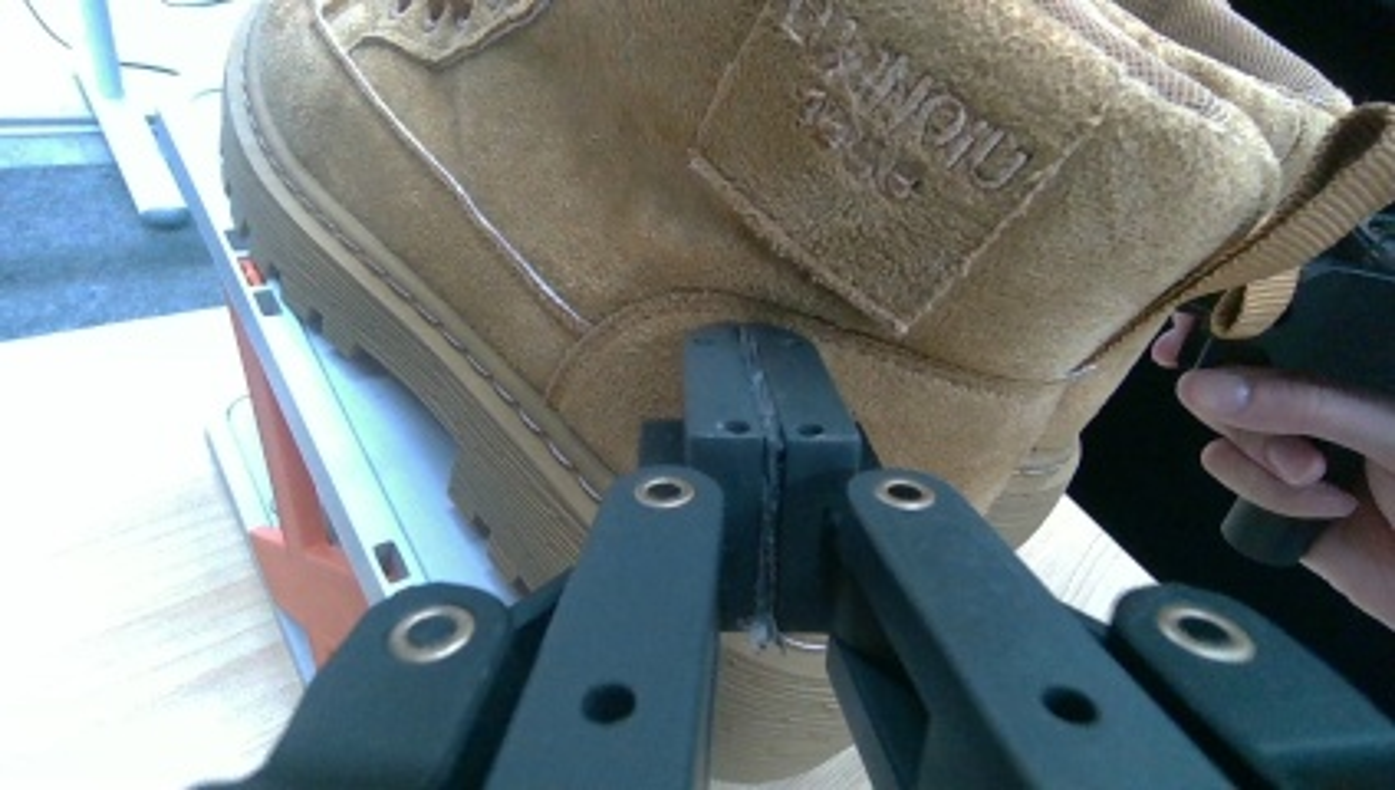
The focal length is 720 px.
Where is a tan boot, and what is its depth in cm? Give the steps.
Location: (544, 182)
Edges: (284, 292), (1179, 292)
Apparent size = 1179 - 284 = 895 px
Actual size ≈ 19.1 cm
Depth = focal length * actual size / apparent size = 720 * 19.1 / 895 = 15.4 cm
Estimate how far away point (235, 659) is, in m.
0.279
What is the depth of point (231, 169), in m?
0.172
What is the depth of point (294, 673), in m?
0.284
